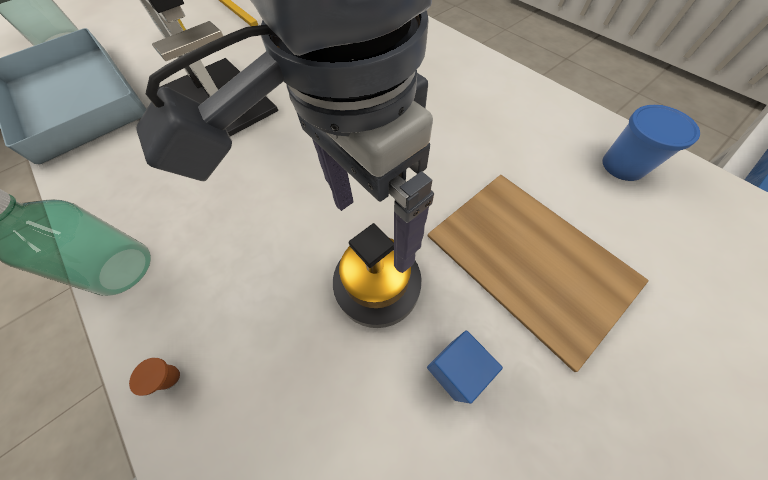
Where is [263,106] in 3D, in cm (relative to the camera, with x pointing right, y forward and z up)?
(-25.0, 59.0, 27.7)

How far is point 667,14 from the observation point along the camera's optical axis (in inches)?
65.37

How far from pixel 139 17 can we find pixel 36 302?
1.27 meters

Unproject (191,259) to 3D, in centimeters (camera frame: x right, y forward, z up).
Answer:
(-30.0, 44.3, -3.0)

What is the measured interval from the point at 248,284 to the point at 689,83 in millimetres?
2691

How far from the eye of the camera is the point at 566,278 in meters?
0.40

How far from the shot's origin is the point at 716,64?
1.63 m

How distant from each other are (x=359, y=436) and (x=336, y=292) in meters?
0.17

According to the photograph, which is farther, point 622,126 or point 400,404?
point 622,126

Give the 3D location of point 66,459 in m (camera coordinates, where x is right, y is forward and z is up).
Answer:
(-1.067, 0.954, -0.738)

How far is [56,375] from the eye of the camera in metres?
1.08

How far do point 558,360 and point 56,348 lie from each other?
1722mm

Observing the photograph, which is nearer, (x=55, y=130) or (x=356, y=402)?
(x=356, y=402)

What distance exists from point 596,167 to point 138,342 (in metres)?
0.77

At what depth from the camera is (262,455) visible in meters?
0.32

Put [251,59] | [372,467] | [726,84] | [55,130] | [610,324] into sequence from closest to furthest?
[372,467] < [610,324] < [55,130] < [251,59] < [726,84]

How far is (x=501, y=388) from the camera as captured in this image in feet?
1.14

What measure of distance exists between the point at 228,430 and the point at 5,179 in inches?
90.83

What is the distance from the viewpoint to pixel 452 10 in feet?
7.38

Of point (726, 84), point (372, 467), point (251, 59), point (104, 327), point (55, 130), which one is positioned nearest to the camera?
point (372, 467)

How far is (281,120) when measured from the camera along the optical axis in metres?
0.59

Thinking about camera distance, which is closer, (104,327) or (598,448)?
(598,448)

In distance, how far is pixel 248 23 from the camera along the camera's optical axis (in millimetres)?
762
